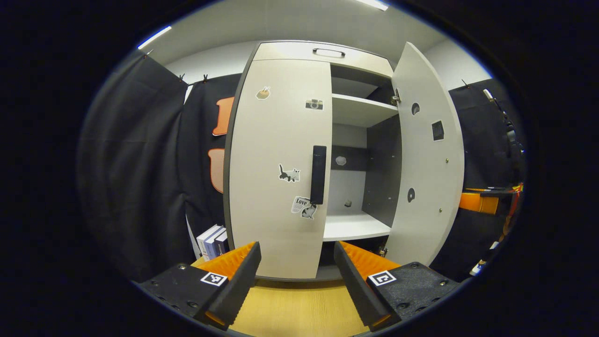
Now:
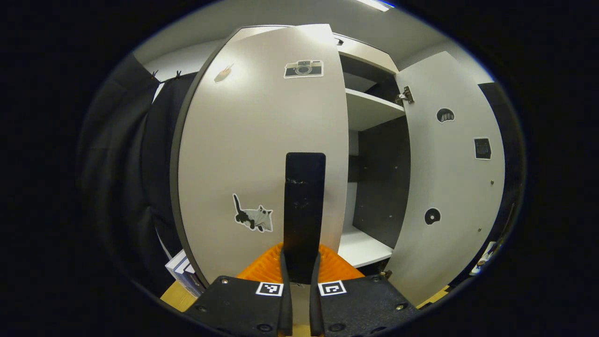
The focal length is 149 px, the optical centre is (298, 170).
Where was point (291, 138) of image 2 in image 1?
[309, 140]
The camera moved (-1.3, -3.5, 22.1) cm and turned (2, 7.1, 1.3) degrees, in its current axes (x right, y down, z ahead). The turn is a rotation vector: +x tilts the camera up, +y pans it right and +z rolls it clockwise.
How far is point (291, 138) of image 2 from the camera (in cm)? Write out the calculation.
In image 1: (309, 140)
Lens distortion: small
With the camera's turn undone = (309, 140) rotated by (-2, -7.1, -1.3) degrees = (290, 145)
Shift in y = 145 - 138 = 7 px, too small to triangulate
Estimated depth ≈ 16.0 cm
